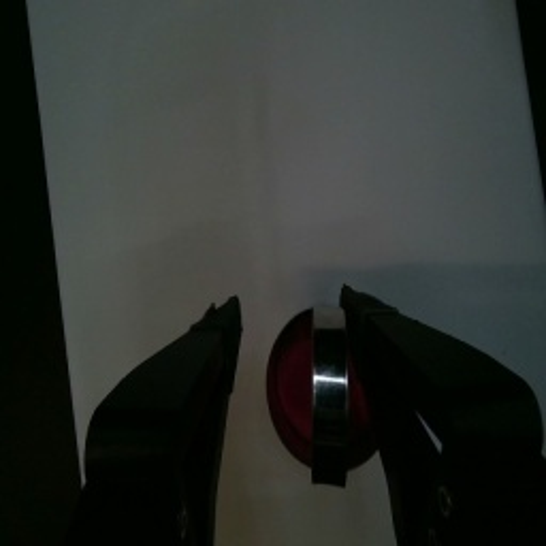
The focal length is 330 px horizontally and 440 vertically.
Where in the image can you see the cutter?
(320, 391)

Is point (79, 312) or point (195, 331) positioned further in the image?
point (79, 312)

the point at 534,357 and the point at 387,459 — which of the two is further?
the point at 534,357

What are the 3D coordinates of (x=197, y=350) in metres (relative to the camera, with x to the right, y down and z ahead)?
(-0.022, 0.017, 0.099)

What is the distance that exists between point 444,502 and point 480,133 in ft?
0.489

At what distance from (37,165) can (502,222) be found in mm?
265

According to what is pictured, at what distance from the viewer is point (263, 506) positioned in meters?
0.183

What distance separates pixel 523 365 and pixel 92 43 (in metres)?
0.274

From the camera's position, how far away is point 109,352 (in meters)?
0.195

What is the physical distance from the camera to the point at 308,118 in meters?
0.181

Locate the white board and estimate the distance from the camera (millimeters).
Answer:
[278,173], 183 millimeters

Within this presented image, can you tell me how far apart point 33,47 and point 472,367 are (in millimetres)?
260

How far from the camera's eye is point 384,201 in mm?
176

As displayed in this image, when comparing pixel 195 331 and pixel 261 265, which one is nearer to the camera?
pixel 195 331

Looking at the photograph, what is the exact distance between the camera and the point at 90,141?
0.647 ft

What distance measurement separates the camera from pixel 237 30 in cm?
18.7

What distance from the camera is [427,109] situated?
173 mm

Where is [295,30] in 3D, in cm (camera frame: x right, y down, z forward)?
(1.2, -10.0, 18.3)

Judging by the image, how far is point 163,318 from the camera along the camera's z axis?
191 millimetres
